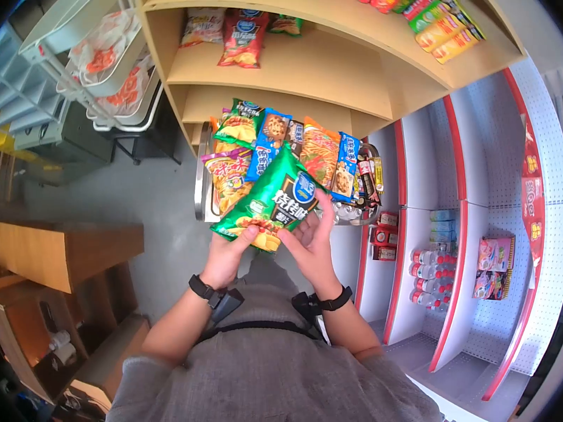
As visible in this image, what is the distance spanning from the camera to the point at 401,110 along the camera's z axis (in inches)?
26.79

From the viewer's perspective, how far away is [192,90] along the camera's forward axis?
2.711 ft

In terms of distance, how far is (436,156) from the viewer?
0.923 metres

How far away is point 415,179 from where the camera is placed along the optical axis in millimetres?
884

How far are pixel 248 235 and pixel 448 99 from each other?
904mm

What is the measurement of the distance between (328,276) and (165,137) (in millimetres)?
1109

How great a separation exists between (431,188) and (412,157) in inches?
7.88

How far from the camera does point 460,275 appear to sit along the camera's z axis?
0.548 meters

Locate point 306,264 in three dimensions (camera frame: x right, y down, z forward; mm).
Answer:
(42, 91, 357)

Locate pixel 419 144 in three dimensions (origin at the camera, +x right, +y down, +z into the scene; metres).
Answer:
(0.705, -0.335, 0.908)

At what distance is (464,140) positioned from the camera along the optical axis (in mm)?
564

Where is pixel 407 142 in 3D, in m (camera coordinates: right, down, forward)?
(0.619, -0.332, 0.891)

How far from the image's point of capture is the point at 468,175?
0.563 m

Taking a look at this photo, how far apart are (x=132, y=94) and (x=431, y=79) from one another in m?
1.134

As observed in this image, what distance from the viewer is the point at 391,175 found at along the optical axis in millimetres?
1129

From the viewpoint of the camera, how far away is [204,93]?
828 millimetres

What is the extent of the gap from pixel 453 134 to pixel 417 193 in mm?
361

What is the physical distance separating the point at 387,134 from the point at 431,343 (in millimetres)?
1257
